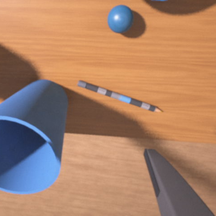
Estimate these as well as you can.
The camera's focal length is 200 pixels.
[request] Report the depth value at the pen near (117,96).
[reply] 0.241 meters
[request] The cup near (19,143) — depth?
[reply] 0.212 meters
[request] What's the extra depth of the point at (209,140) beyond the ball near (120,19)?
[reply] 0.096 meters
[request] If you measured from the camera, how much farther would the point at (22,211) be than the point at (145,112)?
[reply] 1.223 meters
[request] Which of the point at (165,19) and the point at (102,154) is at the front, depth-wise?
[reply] the point at (165,19)
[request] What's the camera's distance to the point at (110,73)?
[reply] 0.235 meters
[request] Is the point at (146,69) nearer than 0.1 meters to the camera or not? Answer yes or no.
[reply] no
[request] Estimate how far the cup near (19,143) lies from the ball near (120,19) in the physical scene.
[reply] 0.165 meters
